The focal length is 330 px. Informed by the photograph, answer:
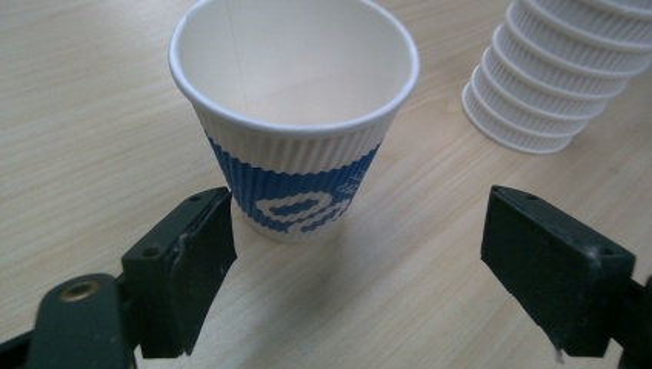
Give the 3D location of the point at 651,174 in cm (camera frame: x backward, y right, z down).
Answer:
(-21.6, 21.4, -0.6)

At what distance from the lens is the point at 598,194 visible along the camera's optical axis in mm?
201

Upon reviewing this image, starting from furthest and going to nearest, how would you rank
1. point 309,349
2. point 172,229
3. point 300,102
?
point 300,102
point 309,349
point 172,229

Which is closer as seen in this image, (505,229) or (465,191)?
(505,229)

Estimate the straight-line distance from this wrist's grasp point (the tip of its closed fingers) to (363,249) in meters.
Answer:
0.06

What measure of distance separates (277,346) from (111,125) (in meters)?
0.16

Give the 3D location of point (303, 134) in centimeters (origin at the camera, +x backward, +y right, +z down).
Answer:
(-8.6, -0.5, -1.3)

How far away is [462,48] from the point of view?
11.03 inches

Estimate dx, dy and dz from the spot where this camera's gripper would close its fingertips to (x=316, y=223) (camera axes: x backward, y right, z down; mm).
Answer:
(-31, -14, 10)

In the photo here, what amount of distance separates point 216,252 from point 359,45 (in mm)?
94

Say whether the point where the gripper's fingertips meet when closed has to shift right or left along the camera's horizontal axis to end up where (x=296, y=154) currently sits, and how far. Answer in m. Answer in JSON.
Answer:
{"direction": "left", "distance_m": 0.019}

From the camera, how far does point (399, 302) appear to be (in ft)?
0.50

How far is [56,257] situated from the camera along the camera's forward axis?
14.7cm

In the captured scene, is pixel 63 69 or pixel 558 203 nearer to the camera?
pixel 558 203

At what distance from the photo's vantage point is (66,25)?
241 millimetres

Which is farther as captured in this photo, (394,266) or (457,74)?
(457,74)

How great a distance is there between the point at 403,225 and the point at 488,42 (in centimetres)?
21.2

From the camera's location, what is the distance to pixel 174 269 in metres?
0.07

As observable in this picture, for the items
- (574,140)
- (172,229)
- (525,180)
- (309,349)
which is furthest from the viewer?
(574,140)

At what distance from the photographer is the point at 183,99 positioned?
0.21 metres

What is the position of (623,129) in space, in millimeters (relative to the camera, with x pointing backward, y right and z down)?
(-240, 217, -39)

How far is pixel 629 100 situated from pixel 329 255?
0.913ft

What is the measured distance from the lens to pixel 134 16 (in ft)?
0.84

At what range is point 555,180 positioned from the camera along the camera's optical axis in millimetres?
204

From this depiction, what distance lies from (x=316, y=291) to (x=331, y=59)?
0.336ft

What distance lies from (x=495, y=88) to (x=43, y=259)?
25.2 cm

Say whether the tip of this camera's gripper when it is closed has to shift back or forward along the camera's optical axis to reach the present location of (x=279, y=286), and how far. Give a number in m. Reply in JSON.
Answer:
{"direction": "forward", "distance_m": 0.038}
